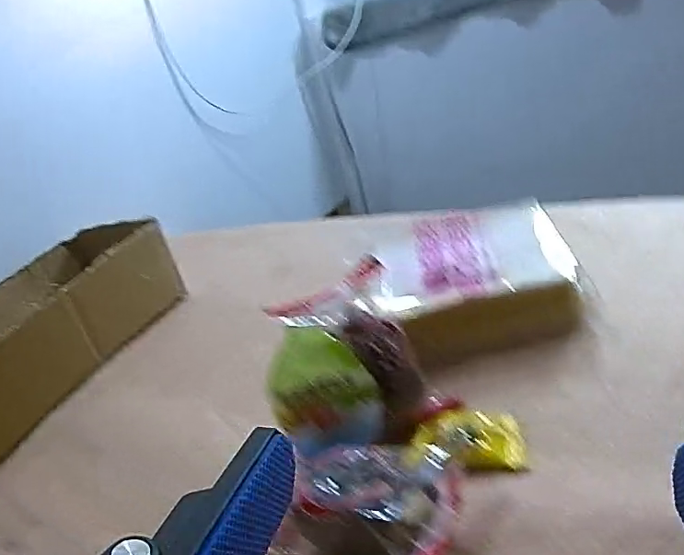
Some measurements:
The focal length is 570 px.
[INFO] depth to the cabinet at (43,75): 52.5 cm
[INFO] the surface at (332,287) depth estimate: 37.9 cm
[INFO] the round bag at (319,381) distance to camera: 21.2 cm
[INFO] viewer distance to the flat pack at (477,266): 26.9 cm
